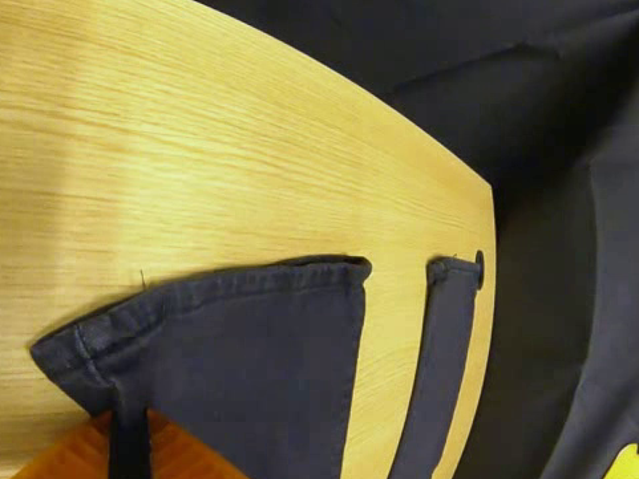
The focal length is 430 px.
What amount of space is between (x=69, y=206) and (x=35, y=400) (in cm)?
7.2

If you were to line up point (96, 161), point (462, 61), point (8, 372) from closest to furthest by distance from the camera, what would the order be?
point (8, 372), point (96, 161), point (462, 61)

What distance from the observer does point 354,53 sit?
2.393ft

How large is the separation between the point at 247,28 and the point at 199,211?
4.70 inches

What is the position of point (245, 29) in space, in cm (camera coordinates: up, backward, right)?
(12.2, -19.5, -2.8)

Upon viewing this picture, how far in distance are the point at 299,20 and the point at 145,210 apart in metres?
0.685

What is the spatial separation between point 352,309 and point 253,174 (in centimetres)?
10.4

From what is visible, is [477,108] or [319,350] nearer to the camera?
[319,350]

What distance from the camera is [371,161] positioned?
0.283m

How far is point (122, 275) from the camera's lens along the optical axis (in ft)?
0.423

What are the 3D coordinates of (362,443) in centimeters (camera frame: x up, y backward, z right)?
(-16.2, -28.0, 4.5)

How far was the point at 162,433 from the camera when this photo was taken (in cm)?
11.2

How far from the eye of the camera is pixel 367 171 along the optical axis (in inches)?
10.93

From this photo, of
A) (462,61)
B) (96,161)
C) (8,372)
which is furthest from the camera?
(462,61)

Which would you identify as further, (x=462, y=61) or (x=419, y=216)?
(x=462, y=61)

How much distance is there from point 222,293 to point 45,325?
0.229 feet

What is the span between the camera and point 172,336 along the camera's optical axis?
0.457ft

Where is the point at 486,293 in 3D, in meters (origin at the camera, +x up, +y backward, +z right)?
(-0.085, -0.610, 0.263)

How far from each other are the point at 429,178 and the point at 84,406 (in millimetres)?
348

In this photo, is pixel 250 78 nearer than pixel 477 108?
Yes

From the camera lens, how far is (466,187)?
0.507 meters

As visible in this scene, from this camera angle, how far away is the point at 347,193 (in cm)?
25.3

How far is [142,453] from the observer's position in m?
0.102
